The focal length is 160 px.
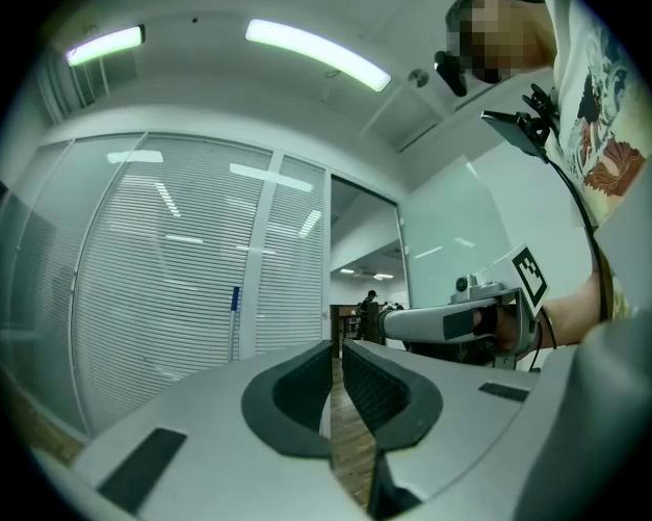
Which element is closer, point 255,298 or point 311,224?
point 255,298

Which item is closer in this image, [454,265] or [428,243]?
[454,265]

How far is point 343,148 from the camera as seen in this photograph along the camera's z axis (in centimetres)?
156.4

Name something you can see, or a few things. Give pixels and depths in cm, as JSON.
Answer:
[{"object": "pole", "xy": [235, 301], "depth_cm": 75.0}]

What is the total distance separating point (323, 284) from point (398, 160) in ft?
7.702

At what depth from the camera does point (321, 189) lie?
4.169ft

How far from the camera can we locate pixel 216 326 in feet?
2.360

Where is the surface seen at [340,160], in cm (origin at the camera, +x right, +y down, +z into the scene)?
(14.5, -104.1, 147.2)

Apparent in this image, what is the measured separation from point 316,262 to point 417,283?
40.80 inches

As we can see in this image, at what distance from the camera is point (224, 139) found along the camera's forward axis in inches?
38.19

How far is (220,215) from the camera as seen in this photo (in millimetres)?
877

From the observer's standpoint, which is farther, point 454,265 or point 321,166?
point 321,166

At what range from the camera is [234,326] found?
2.478ft

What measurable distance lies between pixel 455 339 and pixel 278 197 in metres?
1.204

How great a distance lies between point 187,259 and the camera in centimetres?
73.5

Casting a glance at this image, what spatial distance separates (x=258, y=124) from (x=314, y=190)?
912 mm

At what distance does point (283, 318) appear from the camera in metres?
0.887

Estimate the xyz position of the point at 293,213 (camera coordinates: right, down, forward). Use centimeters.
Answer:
(-23.3, -33.8, 110.0)
